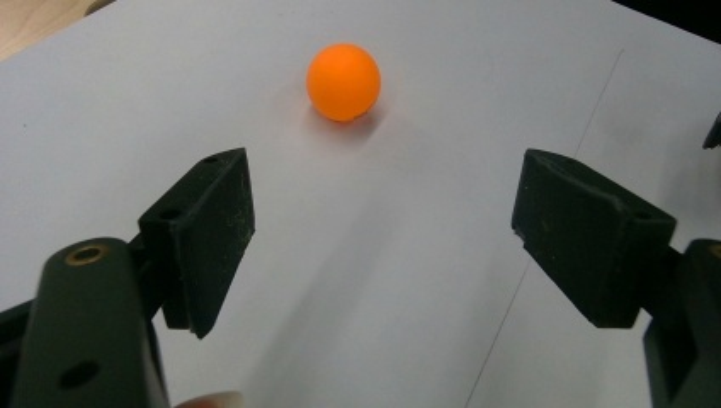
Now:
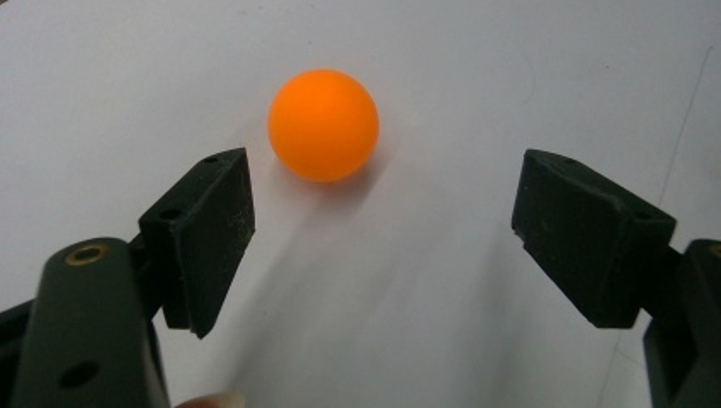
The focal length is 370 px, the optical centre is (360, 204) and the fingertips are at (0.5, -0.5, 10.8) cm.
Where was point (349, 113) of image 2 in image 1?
[362, 74]
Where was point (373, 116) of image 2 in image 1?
[377, 77]
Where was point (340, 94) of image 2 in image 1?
[357, 59]
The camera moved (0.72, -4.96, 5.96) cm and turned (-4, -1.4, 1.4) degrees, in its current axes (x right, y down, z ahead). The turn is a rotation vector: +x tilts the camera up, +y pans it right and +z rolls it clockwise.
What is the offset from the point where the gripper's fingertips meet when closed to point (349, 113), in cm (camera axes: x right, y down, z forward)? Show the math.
Match in image 1: (362, 74)
Lens distortion: small
Corrected for the turn = (362, 74) rotated by (4, 1.4, -1.4) degrees = (368, 44)
Disparity in y = 44 - 113 = -69 px
Pixels from centre = 44 - 204 = -160 px
Depth = (focal length · move down - pixels from centre · move ahead) / disparity = (370 · (-4.96) - (-160) · 5.96) / (-69) = (-1835.2 - (-953.6)) / (-69) = -881.6 / (-69) = 12.8 cm
Right of the camera = (x - centre x) · depth / focal length = (349 - 360) · 12.8 / 370 = -0.4 cm
Down from the camera = (y - centre y) · depth / focal length = (113 - 204) · 12.8 / 370 = -3.1 cm
Offset = (right, down, depth) - fingertips = (-0.4, -3.1, 12.8) - (0.5, -0.5, 10.8) = (-0.9, -2.6, 2.0) cm
Between the fingers? no
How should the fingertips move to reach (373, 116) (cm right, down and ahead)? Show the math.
Match in image 1: (377, 77)
Lens distortion: small
Corrected for the turn = (377, 77) rotated by (4, 1.4, -1.4) degrees = (383, 47)
Disparity in y = 47 - 116 = -69 px
Pixels from centre = 47 - 204 = -157 px
Depth = (focal length · move down - pixels from centre · move ahead) / disparity = (370 · (-4.96) - (-157) · 5.96) / (-69) = (-1835.2 - (-935.72)) / (-69) = -899.48 / (-69) = 13.0 cm
Right of the camera = (x - centre x) · depth / focal length = (373 - 360) · 13.0 / 370 = 0.5 cm
Down from the camera = (y - centre y) · depth / focal length = (116 - 204) · 13.0 / 370 = -3.1 cm
Offset = (right, down, depth) - fingertips = (0.5, -3.1, 13.0) - (0.5, -0.5, 10.8) = (0.0, -2.6, 2.2) cm
Between the fingers? no
